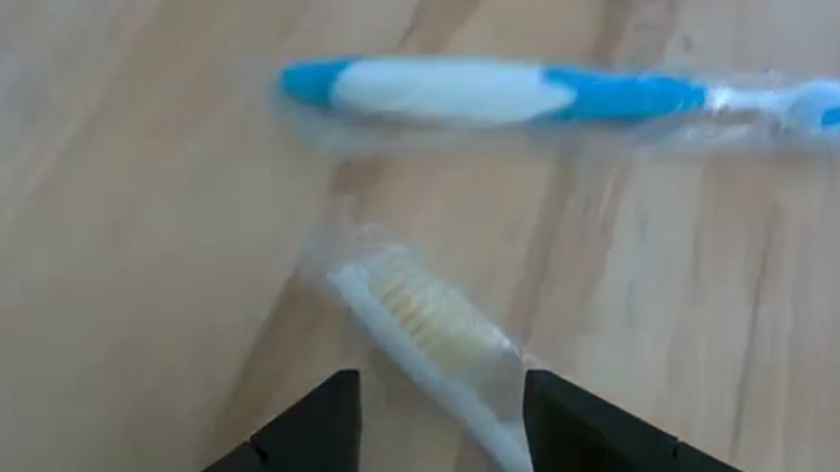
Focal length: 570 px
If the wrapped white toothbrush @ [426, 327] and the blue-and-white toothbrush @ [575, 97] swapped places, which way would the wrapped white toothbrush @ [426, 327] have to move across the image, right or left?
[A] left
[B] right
B

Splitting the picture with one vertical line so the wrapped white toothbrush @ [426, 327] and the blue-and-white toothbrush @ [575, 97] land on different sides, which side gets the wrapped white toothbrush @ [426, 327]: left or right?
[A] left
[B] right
A

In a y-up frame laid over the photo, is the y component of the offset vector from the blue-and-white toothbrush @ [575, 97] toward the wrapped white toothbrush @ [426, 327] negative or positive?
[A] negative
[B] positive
A

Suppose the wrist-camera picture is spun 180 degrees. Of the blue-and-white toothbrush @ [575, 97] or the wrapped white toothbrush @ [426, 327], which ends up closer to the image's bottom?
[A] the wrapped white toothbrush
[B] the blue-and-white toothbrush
B

